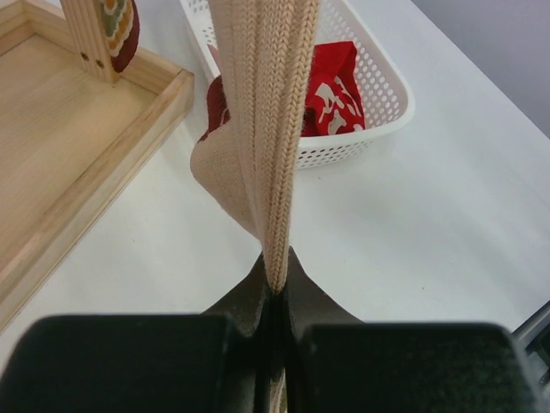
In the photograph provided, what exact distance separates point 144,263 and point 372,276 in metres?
0.24

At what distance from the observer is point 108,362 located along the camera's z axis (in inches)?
1.25

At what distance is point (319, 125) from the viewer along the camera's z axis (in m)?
0.43

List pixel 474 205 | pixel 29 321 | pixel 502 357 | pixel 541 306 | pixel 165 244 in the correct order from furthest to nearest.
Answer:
pixel 474 205, pixel 541 306, pixel 165 244, pixel 29 321, pixel 502 357

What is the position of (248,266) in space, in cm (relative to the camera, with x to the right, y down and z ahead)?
(-2.8, 6.2, 36.1)

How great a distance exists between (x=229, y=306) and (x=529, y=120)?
725 mm

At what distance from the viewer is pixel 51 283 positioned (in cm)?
31.2

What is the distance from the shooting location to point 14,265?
26.6 centimetres

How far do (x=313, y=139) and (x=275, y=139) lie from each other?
27.0 cm

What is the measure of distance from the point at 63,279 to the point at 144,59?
25.7 centimetres

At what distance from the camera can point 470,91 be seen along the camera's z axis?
0.61m

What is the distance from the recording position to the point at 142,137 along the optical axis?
359mm

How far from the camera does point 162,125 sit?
1.278 ft

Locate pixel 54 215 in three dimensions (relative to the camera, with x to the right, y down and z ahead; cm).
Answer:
(-18.4, 0.8, 29.1)

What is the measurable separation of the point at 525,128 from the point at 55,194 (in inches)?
28.12

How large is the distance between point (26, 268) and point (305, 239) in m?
0.26

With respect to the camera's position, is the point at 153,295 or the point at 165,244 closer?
the point at 153,295

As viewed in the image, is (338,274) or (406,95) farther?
(406,95)

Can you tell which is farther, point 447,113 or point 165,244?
point 447,113

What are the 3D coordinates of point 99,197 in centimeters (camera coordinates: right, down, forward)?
(-16.8, -0.9, 33.4)

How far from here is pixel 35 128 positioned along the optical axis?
38.0 centimetres

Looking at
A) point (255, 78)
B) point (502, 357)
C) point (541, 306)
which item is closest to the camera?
point (502, 357)

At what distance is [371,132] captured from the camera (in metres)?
0.37
